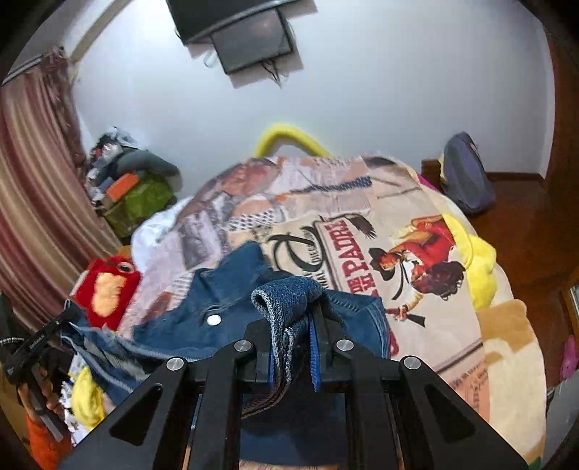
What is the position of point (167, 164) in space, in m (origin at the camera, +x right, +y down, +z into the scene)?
(-0.932, -0.595, 1.404)

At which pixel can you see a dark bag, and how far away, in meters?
(466,174), 0.929 meters

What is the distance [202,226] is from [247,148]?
95.8cm

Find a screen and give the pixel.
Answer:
(252, 39)

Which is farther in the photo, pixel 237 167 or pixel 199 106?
pixel 199 106

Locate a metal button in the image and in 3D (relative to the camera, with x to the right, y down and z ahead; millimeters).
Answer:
(214, 320), at (-123, 120, 322)

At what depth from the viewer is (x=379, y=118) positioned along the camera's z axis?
106.8 centimetres

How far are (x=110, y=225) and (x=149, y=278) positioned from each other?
1.365 metres

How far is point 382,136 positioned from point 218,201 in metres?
1.064

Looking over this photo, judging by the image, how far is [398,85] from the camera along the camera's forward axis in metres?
0.894

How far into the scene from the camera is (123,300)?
52.1 cm

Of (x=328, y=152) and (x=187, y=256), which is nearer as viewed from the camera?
(x=187, y=256)

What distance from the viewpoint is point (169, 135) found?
4.254 ft

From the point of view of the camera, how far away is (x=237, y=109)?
115.4 centimetres

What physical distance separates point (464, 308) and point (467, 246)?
121mm

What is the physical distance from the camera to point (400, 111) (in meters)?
1.006

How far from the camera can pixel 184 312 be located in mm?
366

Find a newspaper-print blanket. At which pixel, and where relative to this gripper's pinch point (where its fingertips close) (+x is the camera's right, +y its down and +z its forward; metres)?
(435, 288), offset (0.209, 0.029, 0.144)

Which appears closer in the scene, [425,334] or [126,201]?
[425,334]

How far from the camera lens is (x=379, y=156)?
23.74 inches

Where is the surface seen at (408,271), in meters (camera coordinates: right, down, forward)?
(0.176, 0.042, 0.305)
